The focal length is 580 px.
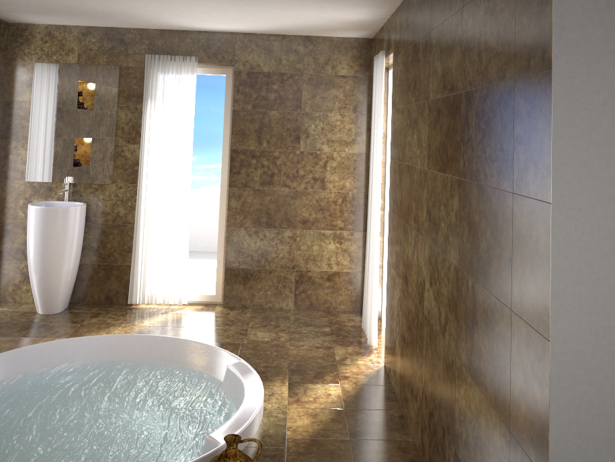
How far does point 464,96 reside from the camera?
2.31 m

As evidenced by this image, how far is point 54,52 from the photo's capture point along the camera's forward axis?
5.12 metres

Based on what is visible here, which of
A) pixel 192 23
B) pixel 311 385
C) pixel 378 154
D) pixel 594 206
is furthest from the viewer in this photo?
pixel 192 23

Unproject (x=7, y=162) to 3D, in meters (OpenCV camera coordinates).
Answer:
(-2.70, -0.61, 5.27)

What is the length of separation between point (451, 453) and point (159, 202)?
137 inches

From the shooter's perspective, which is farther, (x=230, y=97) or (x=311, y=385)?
(x=230, y=97)

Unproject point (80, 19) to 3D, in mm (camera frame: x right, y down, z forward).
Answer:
(-1977, -1794, 4790)

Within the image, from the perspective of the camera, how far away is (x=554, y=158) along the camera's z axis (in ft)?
5.05

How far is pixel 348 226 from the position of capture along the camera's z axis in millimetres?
5436

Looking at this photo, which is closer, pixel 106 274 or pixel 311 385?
pixel 311 385

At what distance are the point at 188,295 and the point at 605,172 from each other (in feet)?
14.9

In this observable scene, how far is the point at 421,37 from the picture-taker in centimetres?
308

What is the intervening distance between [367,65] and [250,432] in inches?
131

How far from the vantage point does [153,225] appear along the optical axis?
211 inches

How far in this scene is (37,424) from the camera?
10.6 ft

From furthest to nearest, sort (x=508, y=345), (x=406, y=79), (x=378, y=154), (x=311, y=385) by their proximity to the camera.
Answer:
(x=378, y=154), (x=311, y=385), (x=406, y=79), (x=508, y=345)

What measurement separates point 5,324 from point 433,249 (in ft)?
12.0

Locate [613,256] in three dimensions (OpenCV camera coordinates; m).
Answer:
(0.81, 0.06, 1.59)

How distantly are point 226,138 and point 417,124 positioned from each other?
259cm

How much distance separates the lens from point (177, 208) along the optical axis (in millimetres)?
5349

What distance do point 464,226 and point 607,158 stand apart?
2.81ft

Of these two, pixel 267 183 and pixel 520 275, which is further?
pixel 267 183

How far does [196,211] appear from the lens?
7967mm
